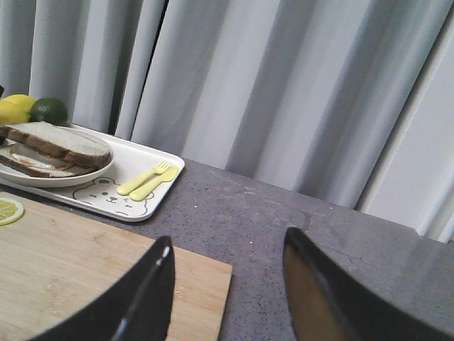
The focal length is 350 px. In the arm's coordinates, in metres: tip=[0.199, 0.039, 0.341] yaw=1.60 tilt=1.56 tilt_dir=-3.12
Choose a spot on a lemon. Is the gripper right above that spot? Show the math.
Lemon: at (11, 209)
Spot straight below the gripper: below the image
Error right in the image ≈ -0.233 m
Error up in the image ≈ 0.288 m
Image right, in the arm's axes = (cos(yaw), sin(yaw)) = (cos(1.60), sin(1.60)) = (-0.029, 1.000)
Image up, in the arm's axes = (-sin(yaw), cos(yaw)) = (-1.000, -0.029)
Move = error right * image right + error up * image up = -0.233 * (-0.029, 1.000) + 0.288 * (-1.000, -0.029) = (-0.281, -0.241) m
Goal = tip + move = (0.199, 0.039) + (-0.281, -0.241) = (-0.082, -0.202) m
Length of the move = sqrt((-0.281)^2 + (-0.241)^2) = 0.370 m
Lined up (within 0.02 m)? 0.370 >= 0.02, so no
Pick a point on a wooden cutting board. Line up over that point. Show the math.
Wooden cutting board: at (62, 257)
Spot straight below the gripper: below the image
Error right in the image ≈ -0.144 m
Error up in the image ≈ 0.229 m
Image right, in the arm's axes = (cos(yaw), sin(yaw)) = (cos(1.60), sin(1.60)) = (-0.029, 1.000)
Image up, in the arm's axes = (-sin(yaw), cos(yaw)) = (-1.000, -0.029)
Move = error right * image right + error up * image up = -0.144 * (-0.029, 1.000) + 0.229 * (-1.000, -0.029) = (-0.225, -0.151) m
Goal = tip + move = (0.199, 0.039) + (-0.225, -0.151) = (-0.026, -0.112) m
Length of the move = sqrt((-0.225)^2 + (-0.151)^2) = 0.271 m
Lined up already (within 0.02 m)? 0.271 >= 0.02, so no
